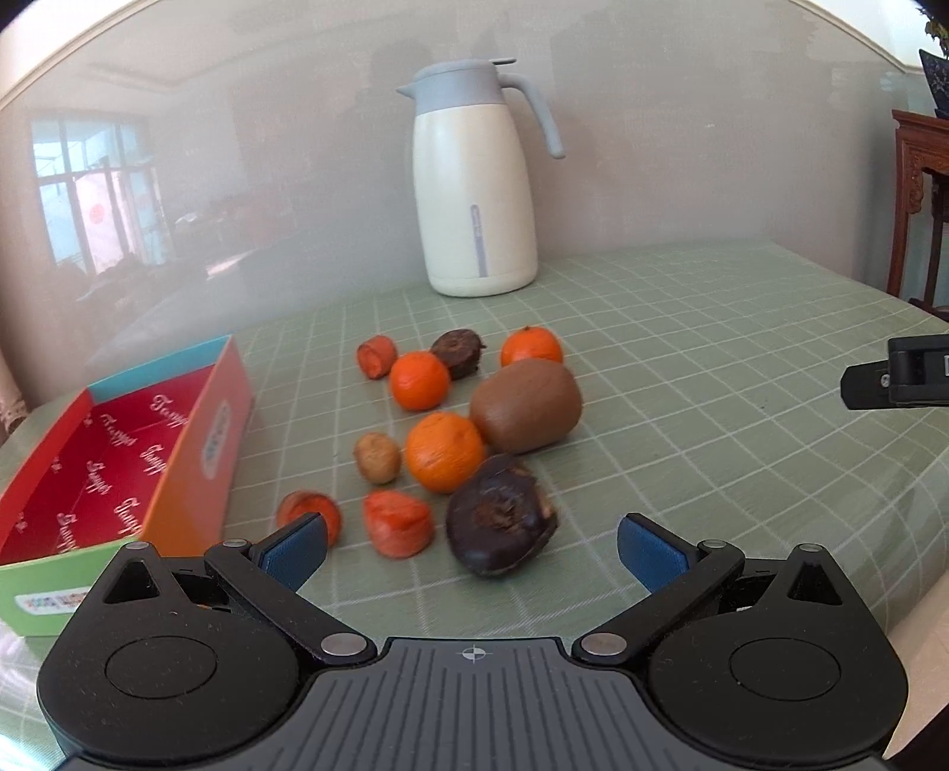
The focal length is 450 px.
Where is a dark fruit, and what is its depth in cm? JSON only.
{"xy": [499, 520], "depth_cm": 16.7}
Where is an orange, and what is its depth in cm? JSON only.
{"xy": [443, 451], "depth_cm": 19.9}
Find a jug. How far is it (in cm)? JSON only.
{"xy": [469, 169], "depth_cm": 39.2}
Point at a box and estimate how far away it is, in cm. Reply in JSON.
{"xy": [140, 456], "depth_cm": 27.8}
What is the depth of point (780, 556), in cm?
14.4
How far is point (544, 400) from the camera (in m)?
0.217
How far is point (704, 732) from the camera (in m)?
0.038
